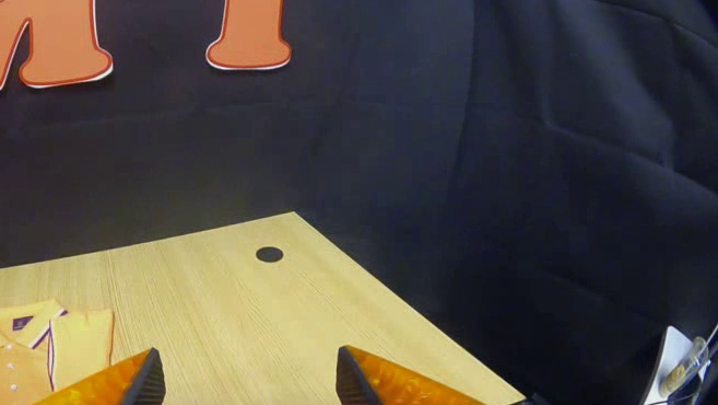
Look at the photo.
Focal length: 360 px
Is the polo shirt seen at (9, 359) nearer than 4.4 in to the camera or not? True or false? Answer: False
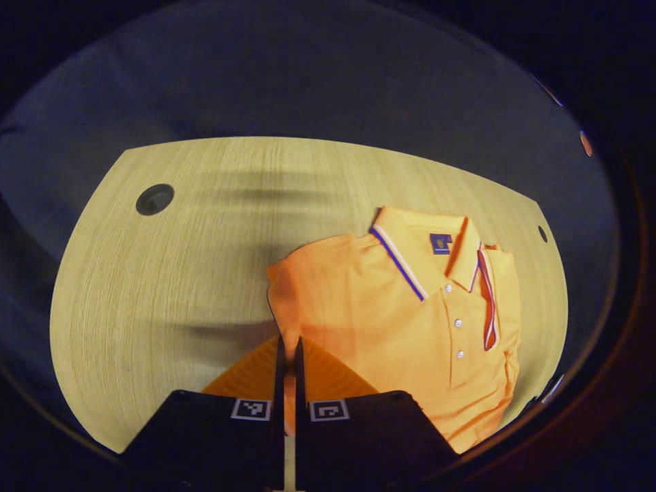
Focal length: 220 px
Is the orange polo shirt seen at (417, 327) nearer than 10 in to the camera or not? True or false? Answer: True
